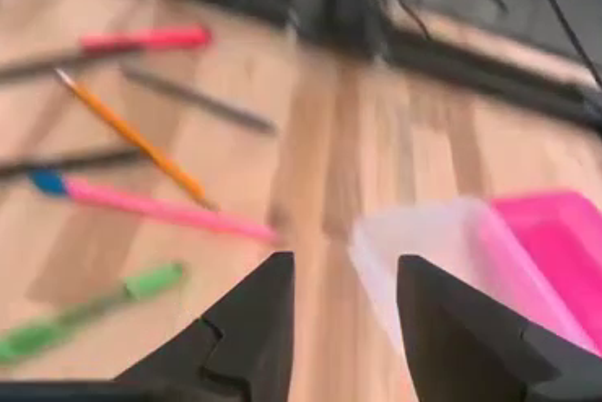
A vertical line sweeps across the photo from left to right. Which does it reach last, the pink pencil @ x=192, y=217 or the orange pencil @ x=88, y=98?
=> the pink pencil
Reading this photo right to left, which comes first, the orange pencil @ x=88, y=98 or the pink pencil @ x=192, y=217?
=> the pink pencil
